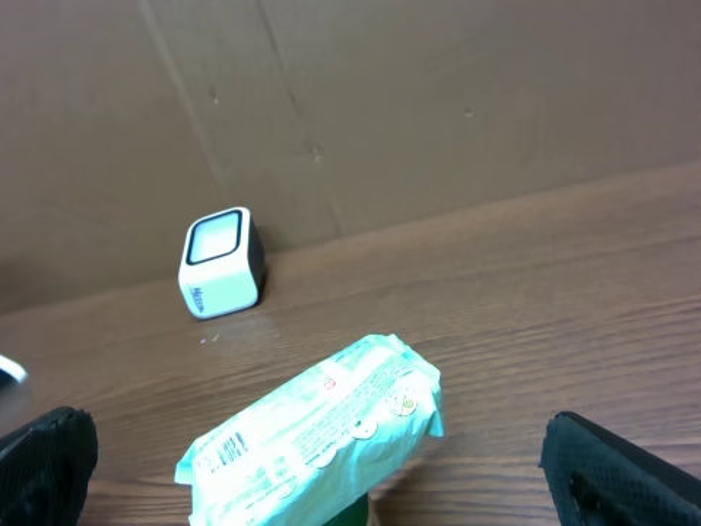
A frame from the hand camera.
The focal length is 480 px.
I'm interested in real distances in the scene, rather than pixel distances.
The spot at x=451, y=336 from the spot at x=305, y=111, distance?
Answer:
33.5cm.
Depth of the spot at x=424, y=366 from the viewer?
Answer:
23.7cm.
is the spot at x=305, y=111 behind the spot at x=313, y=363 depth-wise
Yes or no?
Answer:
Yes.
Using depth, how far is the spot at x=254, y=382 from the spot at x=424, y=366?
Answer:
23.0cm.
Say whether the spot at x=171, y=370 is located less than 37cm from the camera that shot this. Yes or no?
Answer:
No.
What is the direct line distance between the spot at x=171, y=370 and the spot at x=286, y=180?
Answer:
28.3cm.
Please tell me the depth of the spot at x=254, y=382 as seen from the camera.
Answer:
42.3cm.
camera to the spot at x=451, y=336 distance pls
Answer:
39.9cm.
